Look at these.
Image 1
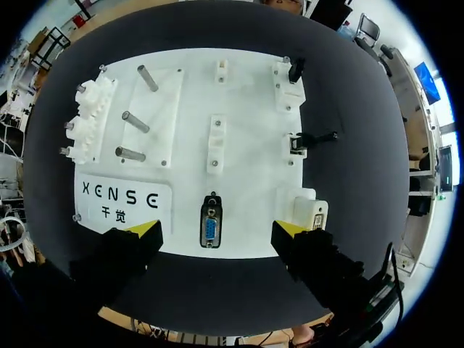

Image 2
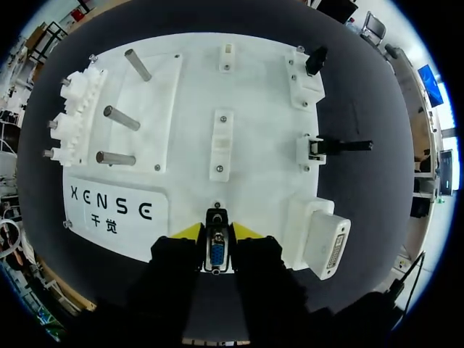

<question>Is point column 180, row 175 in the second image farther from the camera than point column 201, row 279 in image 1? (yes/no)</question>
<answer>no</answer>
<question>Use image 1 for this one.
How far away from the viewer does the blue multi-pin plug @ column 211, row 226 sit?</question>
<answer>approx. 10.0 cm</answer>
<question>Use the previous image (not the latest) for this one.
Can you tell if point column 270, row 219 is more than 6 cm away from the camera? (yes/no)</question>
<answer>yes</answer>
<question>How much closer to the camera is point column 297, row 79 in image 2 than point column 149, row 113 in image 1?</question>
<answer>3.4 cm</answer>
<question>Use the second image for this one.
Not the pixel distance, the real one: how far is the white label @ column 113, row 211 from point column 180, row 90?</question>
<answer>approx. 13.0 cm</answer>
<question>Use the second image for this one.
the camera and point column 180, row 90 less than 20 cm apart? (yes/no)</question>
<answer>yes</answer>
